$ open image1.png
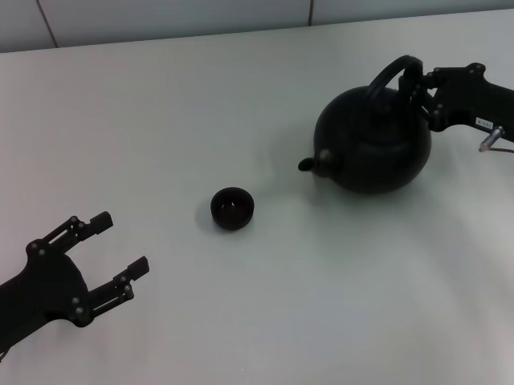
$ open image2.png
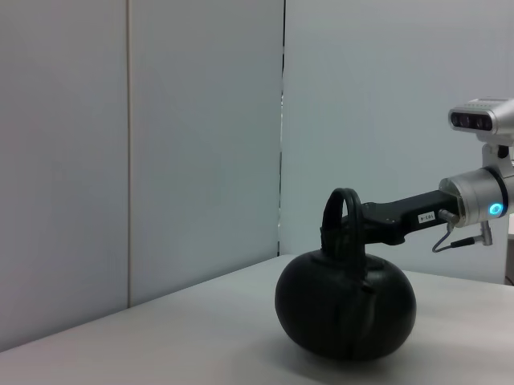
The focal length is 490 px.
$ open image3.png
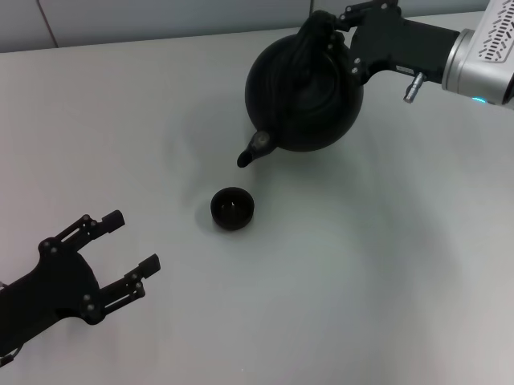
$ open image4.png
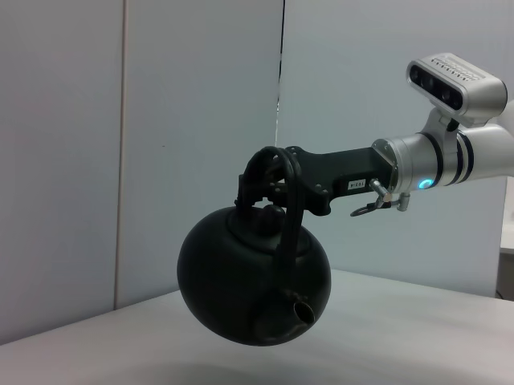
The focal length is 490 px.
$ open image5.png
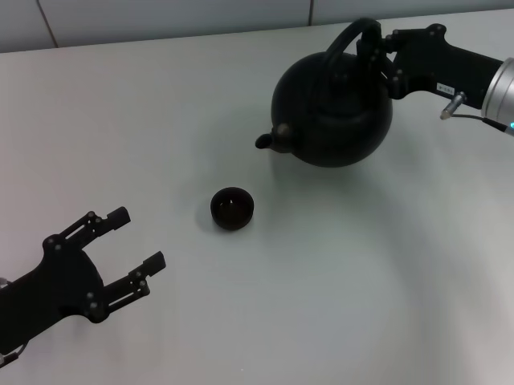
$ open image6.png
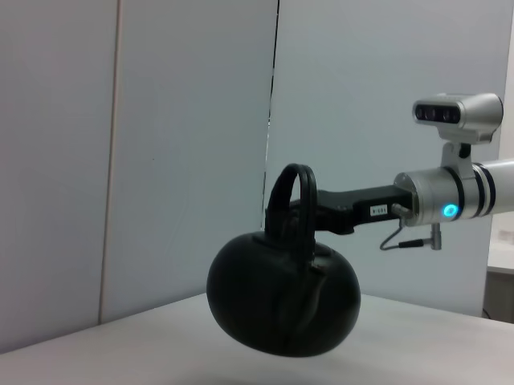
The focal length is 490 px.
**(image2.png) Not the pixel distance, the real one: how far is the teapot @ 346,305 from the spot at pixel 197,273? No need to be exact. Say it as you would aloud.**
three hundred seventy-eight millimetres

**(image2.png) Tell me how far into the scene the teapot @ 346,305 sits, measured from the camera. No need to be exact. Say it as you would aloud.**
four hundred twenty millimetres

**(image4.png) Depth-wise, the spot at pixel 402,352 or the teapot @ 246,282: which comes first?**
the teapot @ 246,282

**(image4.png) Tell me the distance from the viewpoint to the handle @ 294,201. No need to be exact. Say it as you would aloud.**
three hundred fifty-nine millimetres

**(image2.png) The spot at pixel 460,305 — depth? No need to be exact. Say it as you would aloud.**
six hundred sixty-seven millimetres

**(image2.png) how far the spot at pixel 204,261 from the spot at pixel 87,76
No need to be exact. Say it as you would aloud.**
three hundred thirty-nine millimetres

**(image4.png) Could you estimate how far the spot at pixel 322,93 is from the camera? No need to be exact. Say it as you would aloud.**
nine hundred seventeen millimetres

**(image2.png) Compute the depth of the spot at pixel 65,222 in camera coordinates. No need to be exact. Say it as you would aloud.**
five hundred forty-nine millimetres

